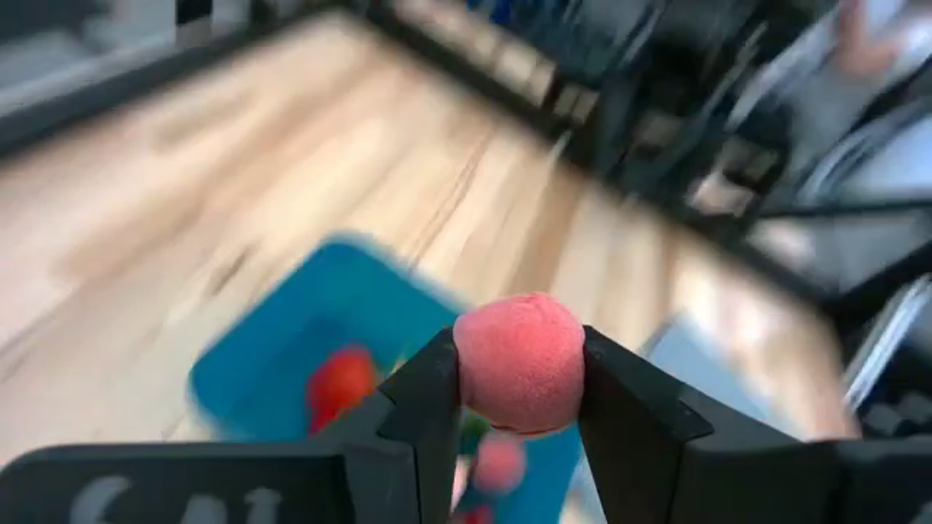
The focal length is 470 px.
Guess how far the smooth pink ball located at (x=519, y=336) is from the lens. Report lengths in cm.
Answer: approximately 9.3 centimeters
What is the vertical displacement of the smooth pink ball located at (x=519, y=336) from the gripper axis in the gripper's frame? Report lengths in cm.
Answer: up: 1.1 centimeters
